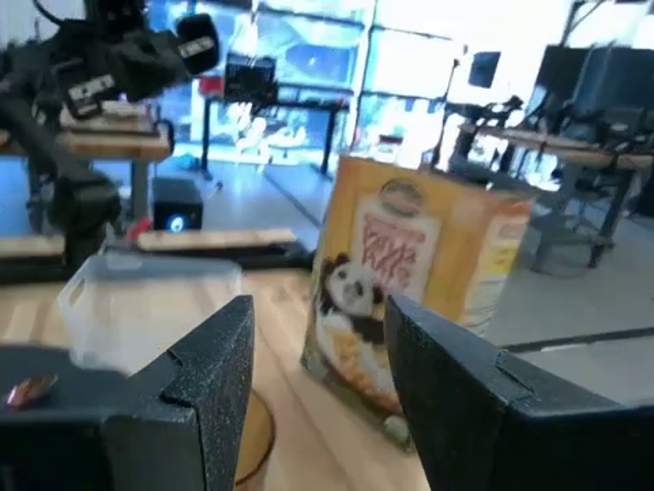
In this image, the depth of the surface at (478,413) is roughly 0.2 feet.
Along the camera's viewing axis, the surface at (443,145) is 13.6 feet out.
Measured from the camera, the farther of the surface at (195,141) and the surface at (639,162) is the surface at (195,141).
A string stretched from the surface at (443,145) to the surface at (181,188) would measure 8.5 feet.
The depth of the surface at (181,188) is 8.0 feet.
